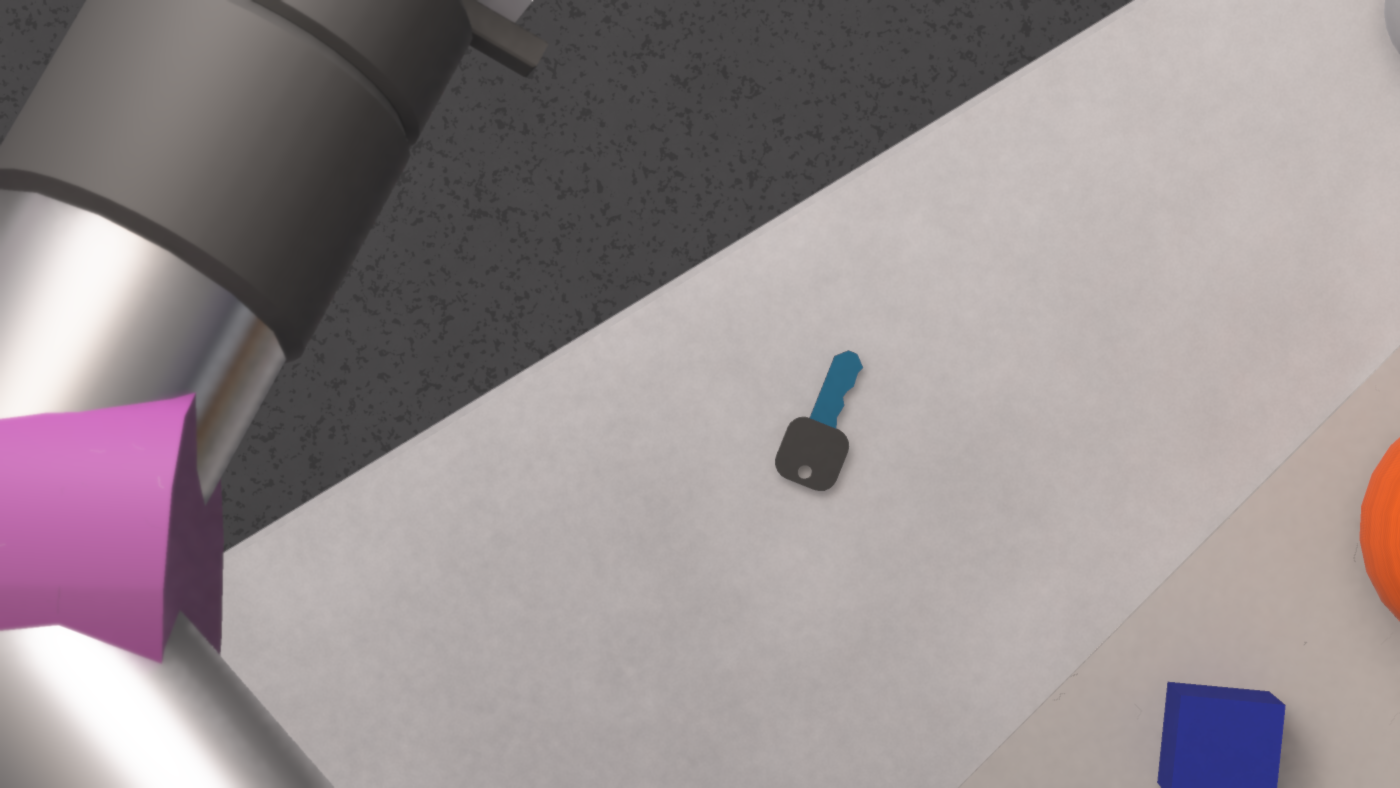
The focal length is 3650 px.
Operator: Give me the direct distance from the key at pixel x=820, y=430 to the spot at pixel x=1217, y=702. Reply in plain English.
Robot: Measured point to point, the key at pixel x=820, y=430 and the spot at pixel x=1217, y=702 are 5.3 in apart.
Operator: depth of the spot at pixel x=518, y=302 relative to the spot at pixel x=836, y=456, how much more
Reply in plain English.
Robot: The distance from the camera to the spot at pixel x=518, y=302 minus the distance to the spot at pixel x=836, y=456 comes out to 27.5 in.
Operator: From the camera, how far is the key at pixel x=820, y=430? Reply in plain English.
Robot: The camera is separated from the key at pixel x=820, y=430 by 40.6 in.
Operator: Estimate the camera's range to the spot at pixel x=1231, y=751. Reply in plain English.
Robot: Measured from the camera, the spot at pixel x=1231, y=751 is 39.6 in away.
